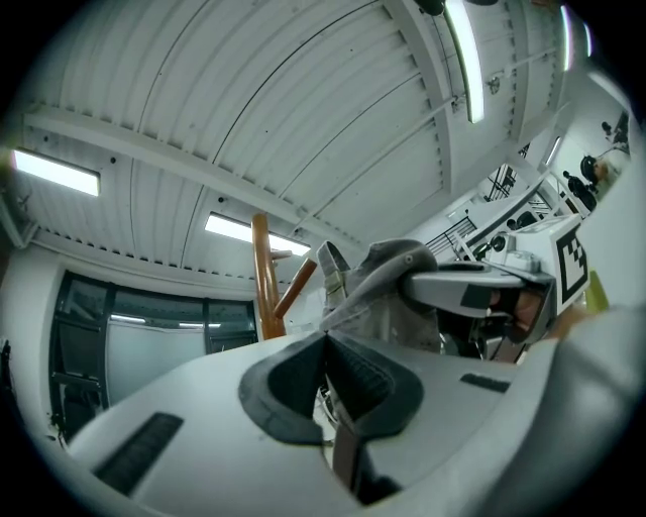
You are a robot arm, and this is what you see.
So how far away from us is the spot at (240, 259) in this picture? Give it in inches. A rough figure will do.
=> 86
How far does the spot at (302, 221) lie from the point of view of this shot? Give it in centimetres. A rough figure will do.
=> 159
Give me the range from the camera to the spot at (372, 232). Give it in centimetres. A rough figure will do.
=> 263
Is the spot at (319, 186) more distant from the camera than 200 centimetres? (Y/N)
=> N
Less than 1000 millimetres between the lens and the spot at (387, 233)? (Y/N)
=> N
